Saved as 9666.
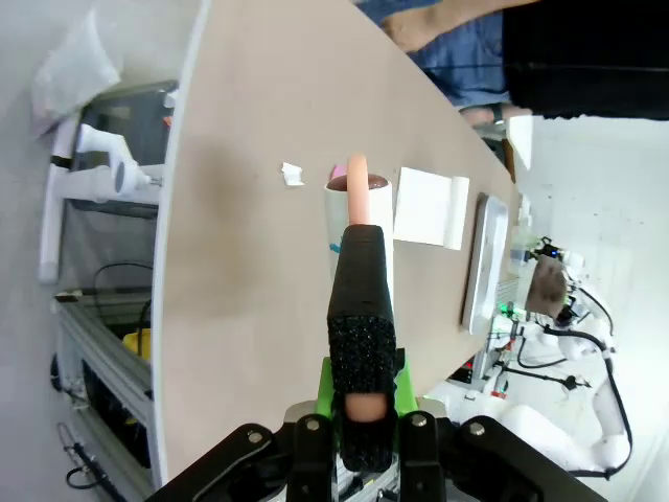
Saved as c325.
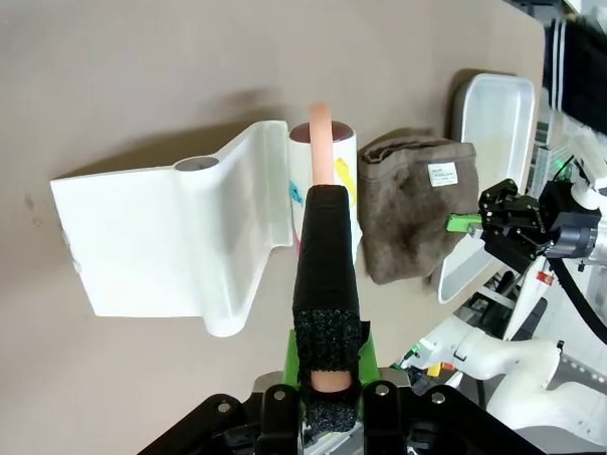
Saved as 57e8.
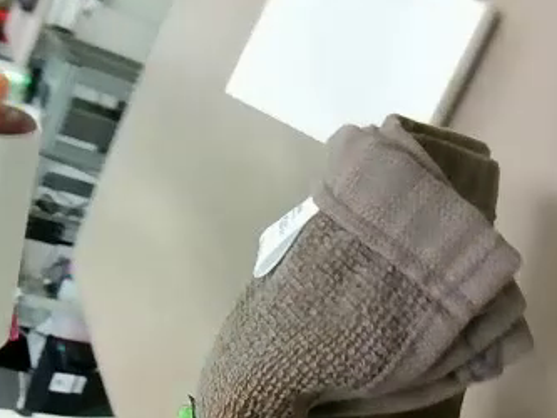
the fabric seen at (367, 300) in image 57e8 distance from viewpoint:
4 inches
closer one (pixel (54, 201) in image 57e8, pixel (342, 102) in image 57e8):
pixel (342, 102) in image 57e8
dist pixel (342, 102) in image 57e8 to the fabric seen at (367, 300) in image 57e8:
9 inches
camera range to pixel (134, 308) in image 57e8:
22 inches
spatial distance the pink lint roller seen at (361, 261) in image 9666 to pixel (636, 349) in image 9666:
162 inches
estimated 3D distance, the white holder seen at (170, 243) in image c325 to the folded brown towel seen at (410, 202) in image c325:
11 inches
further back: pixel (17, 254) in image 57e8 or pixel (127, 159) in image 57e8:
pixel (127, 159) in image 57e8
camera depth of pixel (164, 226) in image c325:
8 inches
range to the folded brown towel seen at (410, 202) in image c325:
15 inches
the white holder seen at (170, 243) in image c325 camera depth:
8 inches
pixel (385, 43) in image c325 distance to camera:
12 inches
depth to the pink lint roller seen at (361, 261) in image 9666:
5 inches
